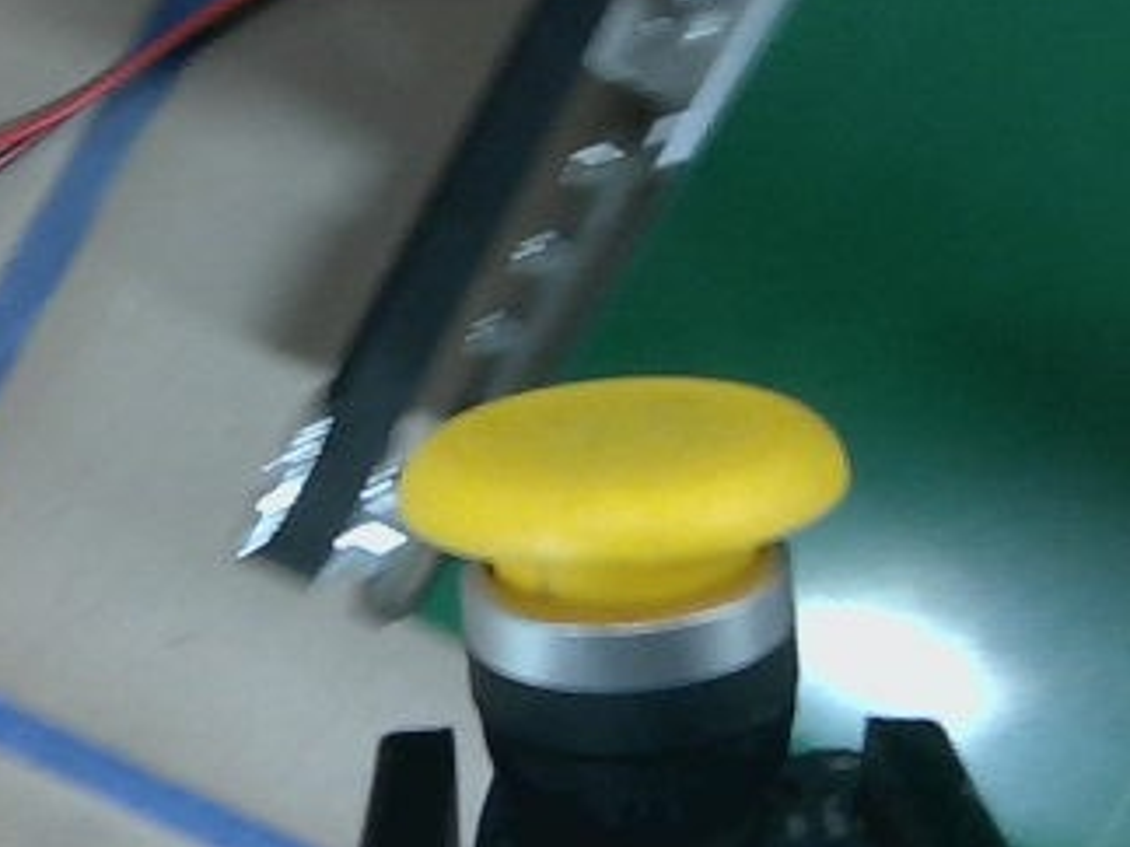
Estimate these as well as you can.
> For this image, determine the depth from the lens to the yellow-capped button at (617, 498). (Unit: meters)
0.141m
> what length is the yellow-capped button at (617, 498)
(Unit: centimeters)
4.0cm
